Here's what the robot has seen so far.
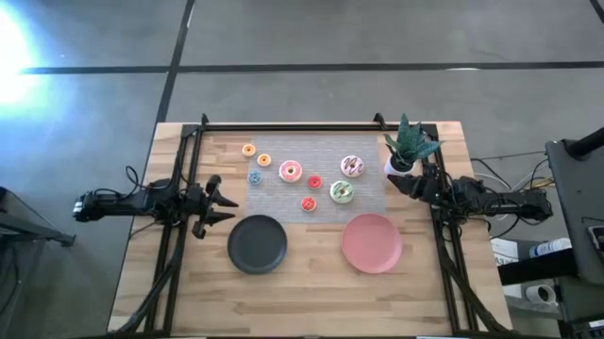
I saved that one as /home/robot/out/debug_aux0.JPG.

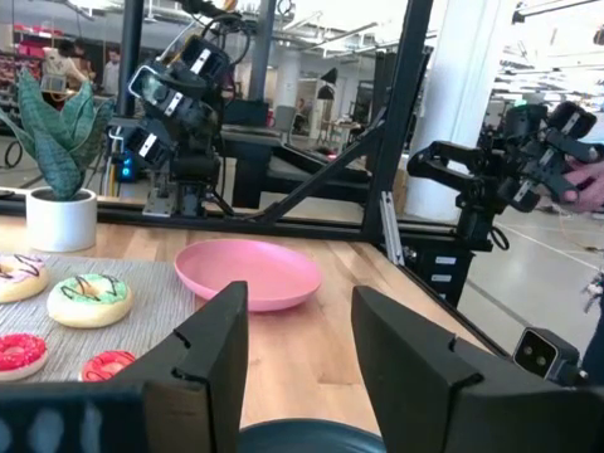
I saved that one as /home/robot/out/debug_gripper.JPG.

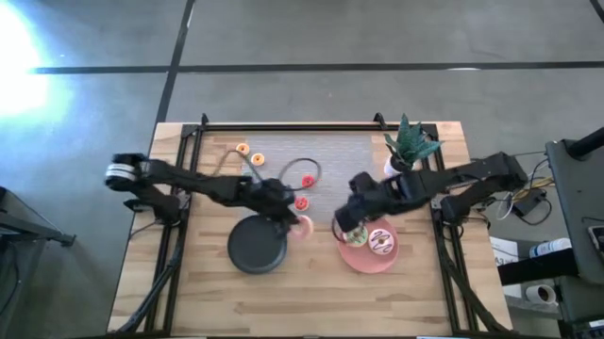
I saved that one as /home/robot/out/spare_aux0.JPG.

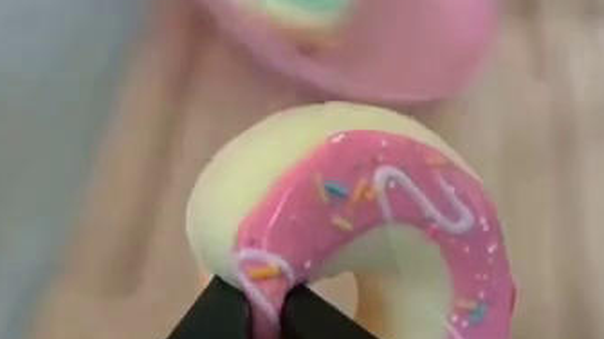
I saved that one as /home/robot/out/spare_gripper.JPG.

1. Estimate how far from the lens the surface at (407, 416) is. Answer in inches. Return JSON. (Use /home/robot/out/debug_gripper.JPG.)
{"estimate_in": 3.1}
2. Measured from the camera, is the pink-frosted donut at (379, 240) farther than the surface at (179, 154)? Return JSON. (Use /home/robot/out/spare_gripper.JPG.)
{"estimate": false}
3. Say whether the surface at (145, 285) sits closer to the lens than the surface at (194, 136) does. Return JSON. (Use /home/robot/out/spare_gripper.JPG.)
{"estimate": true}
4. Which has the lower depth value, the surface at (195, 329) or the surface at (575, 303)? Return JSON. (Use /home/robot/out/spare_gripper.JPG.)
{"estimate": "surface at (195, 329)"}
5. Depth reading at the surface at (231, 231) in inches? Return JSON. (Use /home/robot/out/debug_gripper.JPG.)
{"estimate_in": 30.0}
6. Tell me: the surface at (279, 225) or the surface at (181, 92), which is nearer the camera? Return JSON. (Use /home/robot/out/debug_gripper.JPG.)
{"estimate": "surface at (181, 92)"}
